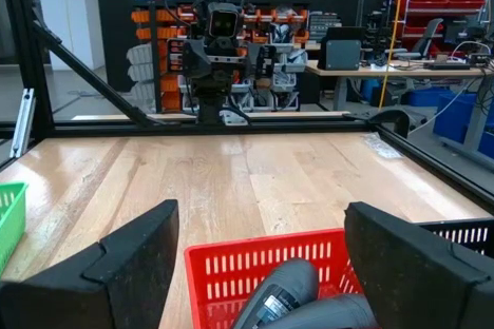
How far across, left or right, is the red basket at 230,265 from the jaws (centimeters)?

left 0.7

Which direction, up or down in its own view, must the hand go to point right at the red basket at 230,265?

down

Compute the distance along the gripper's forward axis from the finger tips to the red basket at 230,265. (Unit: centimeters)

14.7

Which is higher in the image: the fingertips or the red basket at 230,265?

the fingertips

